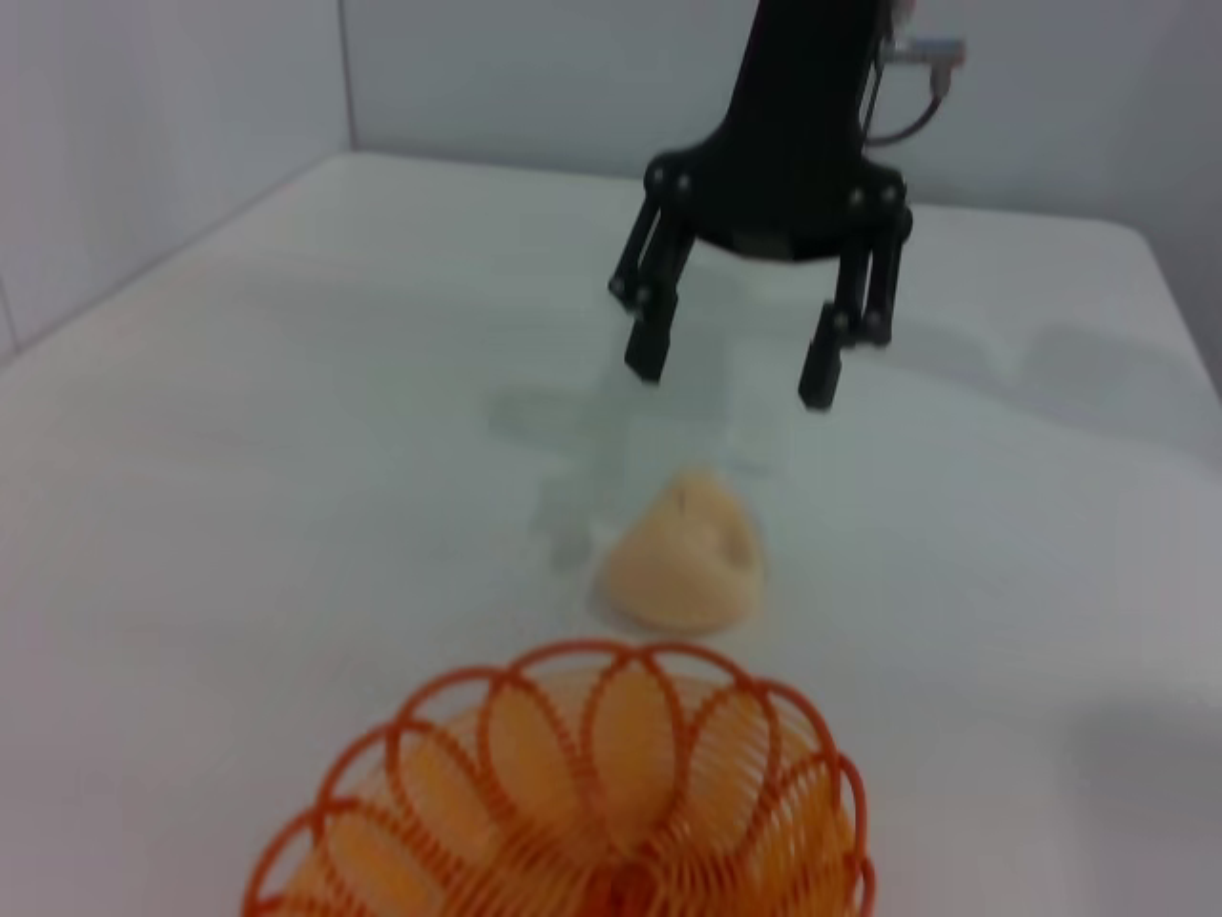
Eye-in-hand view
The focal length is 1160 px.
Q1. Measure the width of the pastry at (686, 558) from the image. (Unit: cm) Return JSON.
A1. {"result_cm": 5.3}

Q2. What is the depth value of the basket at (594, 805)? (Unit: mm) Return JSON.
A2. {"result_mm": 323}

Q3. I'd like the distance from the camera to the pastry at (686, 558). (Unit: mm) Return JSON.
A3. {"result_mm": 407}

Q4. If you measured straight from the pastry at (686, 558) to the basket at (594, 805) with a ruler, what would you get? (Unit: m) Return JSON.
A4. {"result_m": 0.109}

